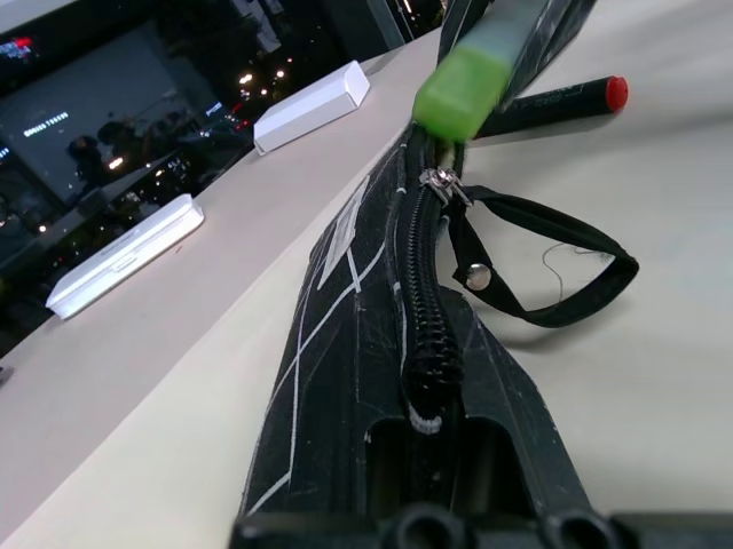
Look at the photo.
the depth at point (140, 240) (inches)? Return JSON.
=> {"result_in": 20.8}
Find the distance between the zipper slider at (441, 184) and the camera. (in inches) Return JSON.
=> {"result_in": 4.6}
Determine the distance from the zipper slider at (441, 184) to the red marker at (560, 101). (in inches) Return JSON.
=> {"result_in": 7.2}
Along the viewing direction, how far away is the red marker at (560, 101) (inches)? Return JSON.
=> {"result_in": 10.0}
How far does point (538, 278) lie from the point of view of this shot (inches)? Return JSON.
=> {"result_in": 6.8}
